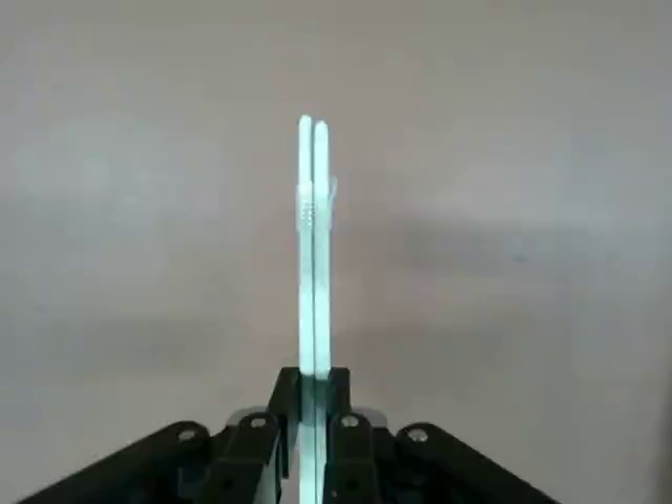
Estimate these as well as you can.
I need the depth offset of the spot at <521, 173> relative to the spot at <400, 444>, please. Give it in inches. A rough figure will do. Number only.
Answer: 6
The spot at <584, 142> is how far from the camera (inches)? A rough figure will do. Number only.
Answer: 10
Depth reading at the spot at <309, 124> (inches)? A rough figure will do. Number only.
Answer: 6
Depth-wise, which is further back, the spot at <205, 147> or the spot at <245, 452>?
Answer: spot at <205, 147>
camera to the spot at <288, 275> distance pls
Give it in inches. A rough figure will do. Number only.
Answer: 10
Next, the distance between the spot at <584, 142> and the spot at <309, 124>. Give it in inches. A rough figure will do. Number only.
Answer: 8
